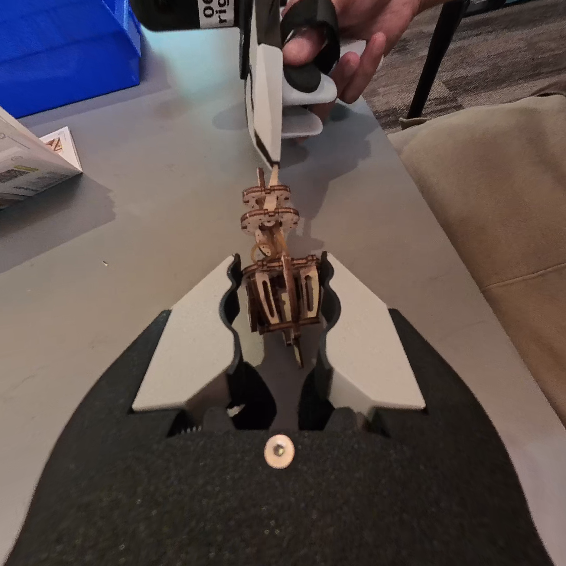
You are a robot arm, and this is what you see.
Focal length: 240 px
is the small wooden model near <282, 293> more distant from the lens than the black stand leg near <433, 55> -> no
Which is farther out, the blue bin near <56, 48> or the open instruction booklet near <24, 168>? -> blue bin
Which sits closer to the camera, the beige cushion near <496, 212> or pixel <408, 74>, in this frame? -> beige cushion near <496, 212>
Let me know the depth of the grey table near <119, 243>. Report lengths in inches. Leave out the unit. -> 8
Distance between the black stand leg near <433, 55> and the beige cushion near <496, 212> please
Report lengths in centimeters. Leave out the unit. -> 43
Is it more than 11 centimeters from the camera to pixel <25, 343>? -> yes
